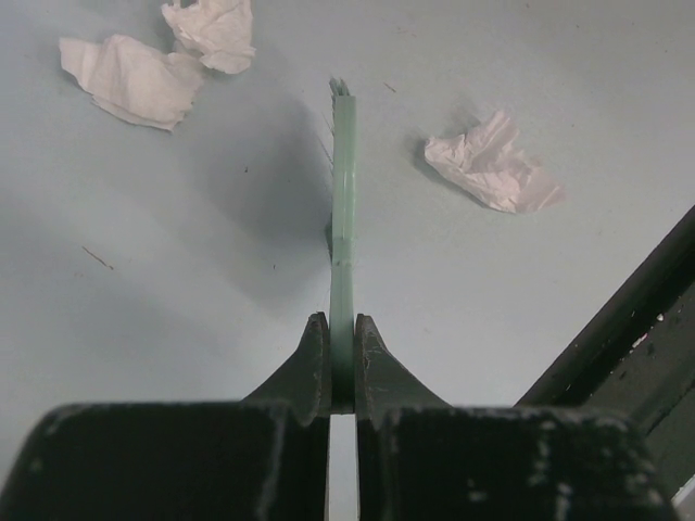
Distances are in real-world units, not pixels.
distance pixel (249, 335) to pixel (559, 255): 25cm
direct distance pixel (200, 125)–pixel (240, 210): 7cm
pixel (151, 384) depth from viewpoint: 32cm
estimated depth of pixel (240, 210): 31cm
